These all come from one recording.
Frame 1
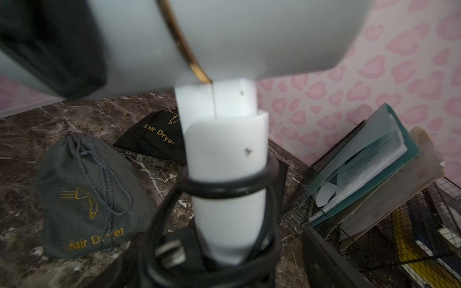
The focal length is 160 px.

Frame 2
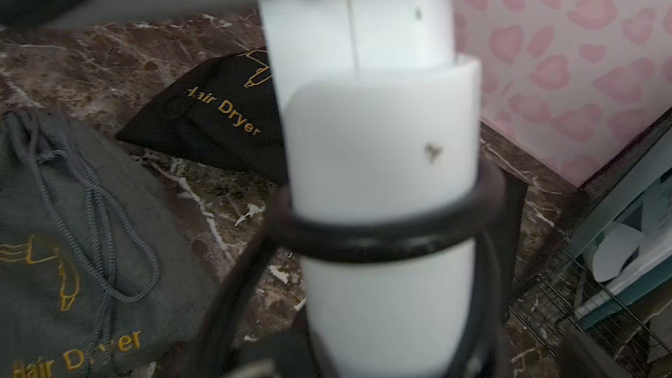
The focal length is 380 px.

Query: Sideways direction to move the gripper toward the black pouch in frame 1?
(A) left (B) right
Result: (A)
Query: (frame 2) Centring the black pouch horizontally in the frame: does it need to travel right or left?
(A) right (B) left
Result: (A)
